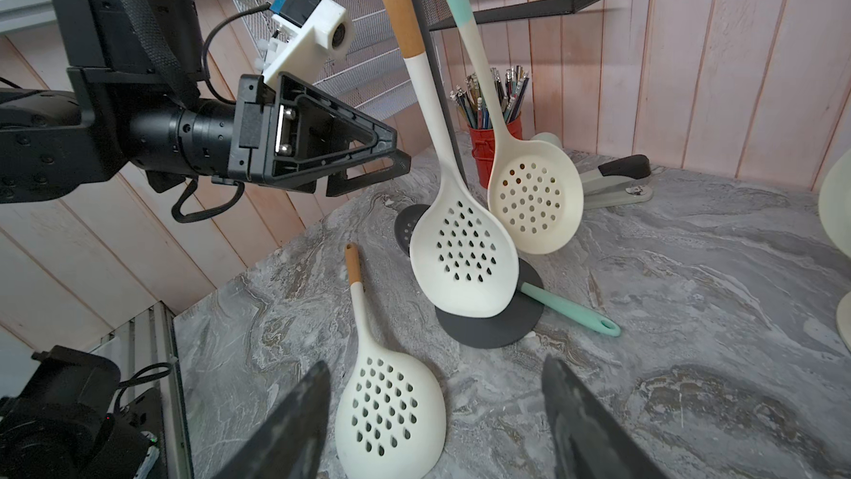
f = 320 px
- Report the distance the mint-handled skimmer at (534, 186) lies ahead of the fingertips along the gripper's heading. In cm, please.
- Approximately 23.0 centimeters.
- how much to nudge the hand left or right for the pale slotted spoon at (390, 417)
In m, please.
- From here, 0.048 meters left.
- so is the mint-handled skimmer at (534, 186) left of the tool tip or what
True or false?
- false
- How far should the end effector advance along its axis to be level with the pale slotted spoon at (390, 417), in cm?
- Around 11.8 centimeters to go.
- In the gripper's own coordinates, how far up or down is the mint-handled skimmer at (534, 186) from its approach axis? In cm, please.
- Move 4.8 centimeters down.
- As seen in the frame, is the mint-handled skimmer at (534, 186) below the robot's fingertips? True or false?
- False.
